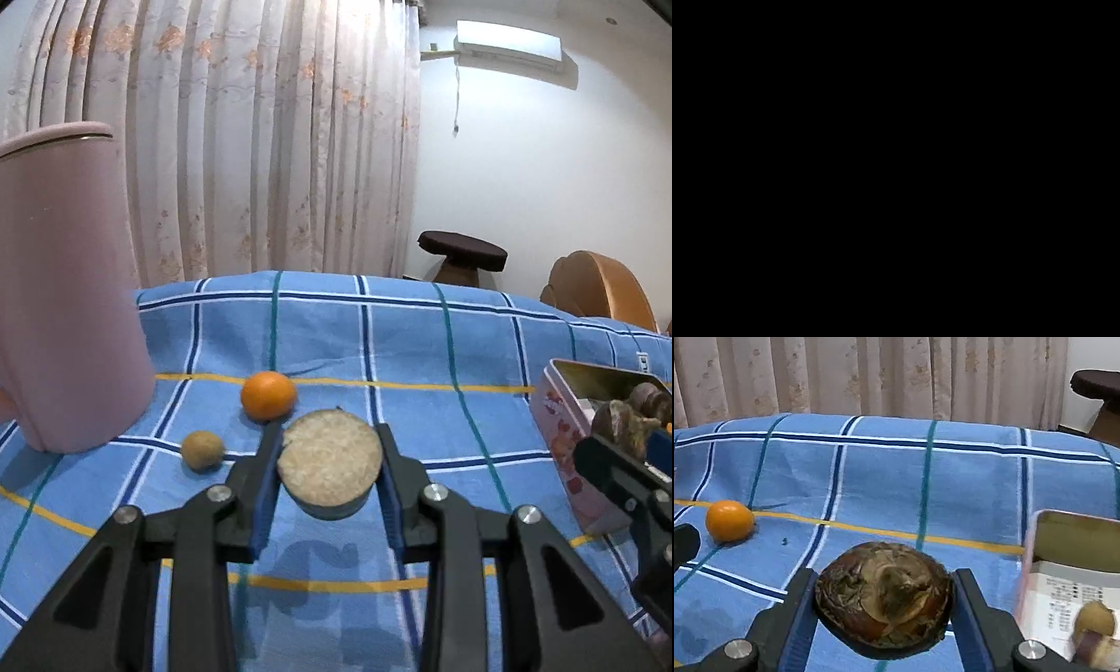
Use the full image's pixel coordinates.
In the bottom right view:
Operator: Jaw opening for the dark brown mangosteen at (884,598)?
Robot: Best guess: 4.1 cm.
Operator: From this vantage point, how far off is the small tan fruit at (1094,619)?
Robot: It's about 16.5 cm away.
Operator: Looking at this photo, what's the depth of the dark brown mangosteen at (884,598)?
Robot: Its depth is about 10.4 cm.
